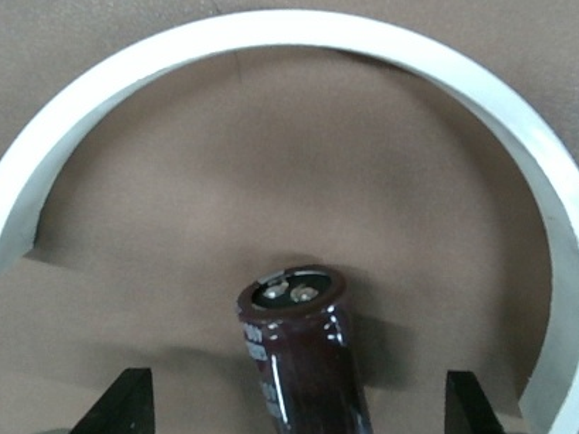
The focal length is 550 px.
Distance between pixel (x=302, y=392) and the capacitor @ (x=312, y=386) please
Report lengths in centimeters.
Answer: 0.3 cm
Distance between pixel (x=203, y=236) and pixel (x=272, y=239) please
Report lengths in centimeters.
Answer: 1.9 cm
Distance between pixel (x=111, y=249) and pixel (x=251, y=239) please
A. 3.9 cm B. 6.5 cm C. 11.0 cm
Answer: A. 3.9 cm
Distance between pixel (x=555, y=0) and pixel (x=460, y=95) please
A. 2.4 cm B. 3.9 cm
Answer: B. 3.9 cm
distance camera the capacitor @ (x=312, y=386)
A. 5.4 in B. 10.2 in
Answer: A. 5.4 in
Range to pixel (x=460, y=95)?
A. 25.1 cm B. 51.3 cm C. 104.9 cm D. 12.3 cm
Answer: D. 12.3 cm
